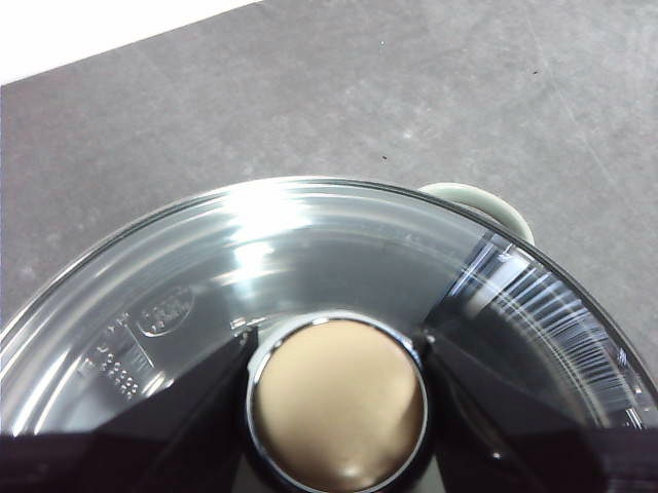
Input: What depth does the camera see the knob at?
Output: ~9.4 centimetres
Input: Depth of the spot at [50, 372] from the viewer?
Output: ~16.8 centimetres
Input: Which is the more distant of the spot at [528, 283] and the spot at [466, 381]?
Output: the spot at [528, 283]
